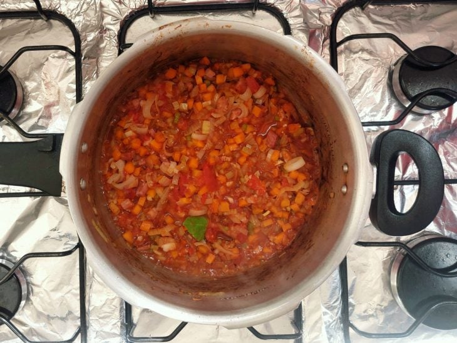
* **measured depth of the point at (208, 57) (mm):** 437
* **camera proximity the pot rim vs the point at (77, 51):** pot rim
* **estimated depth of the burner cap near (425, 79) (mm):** 451
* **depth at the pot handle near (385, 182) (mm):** 396
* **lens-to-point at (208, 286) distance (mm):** 427
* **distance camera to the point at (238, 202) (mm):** 434
